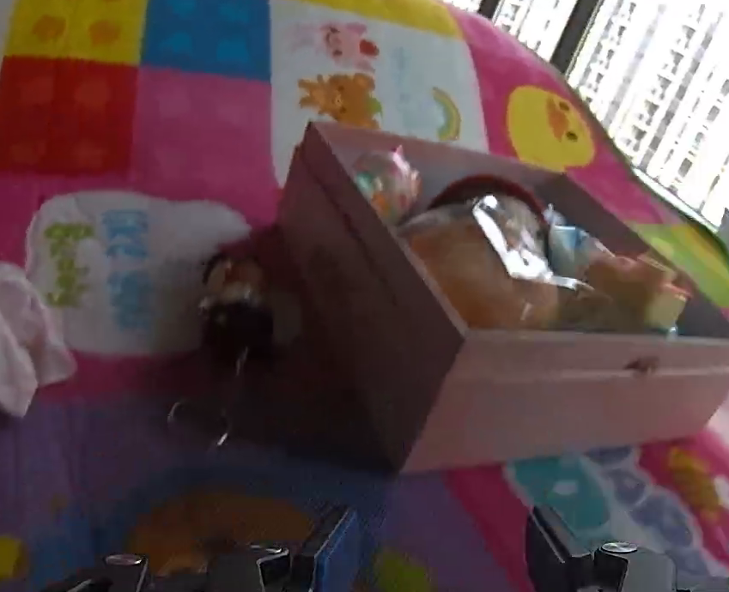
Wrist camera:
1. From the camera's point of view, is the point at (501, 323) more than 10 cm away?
yes
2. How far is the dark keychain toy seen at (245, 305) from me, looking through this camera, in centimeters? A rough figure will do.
Roughly 26 cm.
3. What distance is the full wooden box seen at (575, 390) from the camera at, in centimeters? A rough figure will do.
I'd say 25 cm.
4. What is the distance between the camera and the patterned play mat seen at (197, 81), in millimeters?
Estimated at 431 mm.
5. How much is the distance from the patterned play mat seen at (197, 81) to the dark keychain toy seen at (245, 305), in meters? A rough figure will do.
Around 0.25 m.
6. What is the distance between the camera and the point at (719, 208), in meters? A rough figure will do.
Roughly 2.17 m from the viewpoint.
